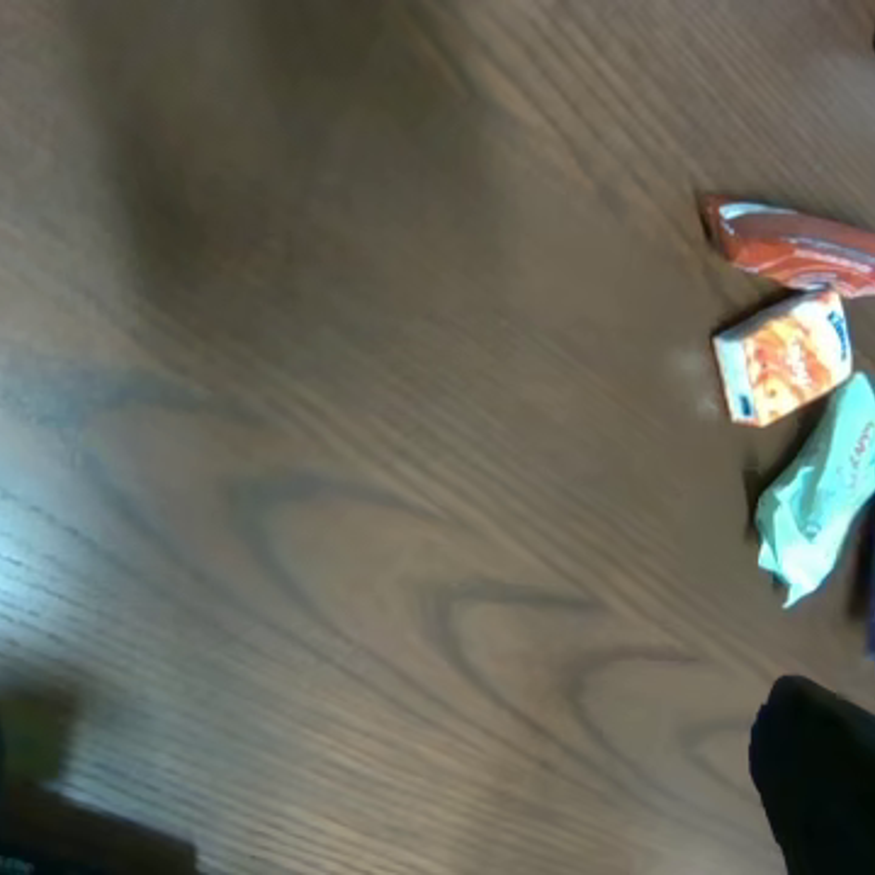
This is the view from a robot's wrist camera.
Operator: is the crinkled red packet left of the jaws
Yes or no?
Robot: No.
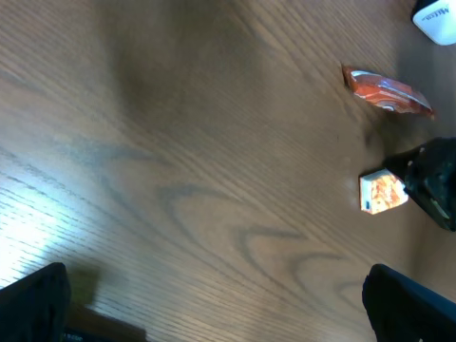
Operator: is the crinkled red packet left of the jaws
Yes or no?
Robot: No.
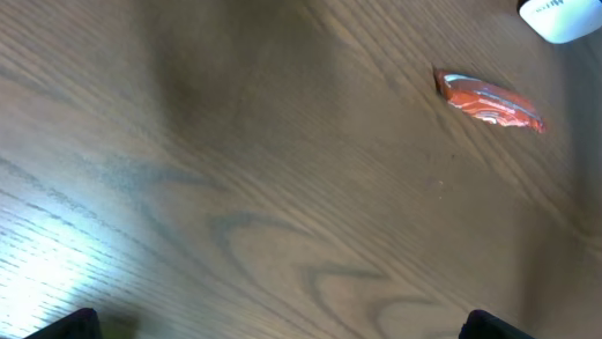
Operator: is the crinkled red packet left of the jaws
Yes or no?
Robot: No.
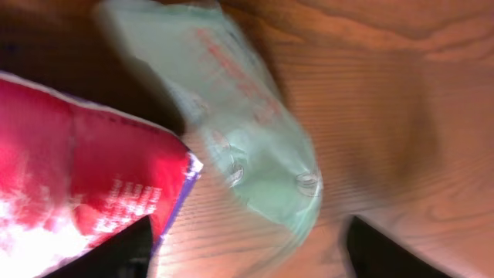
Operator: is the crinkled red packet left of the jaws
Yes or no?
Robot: Yes.
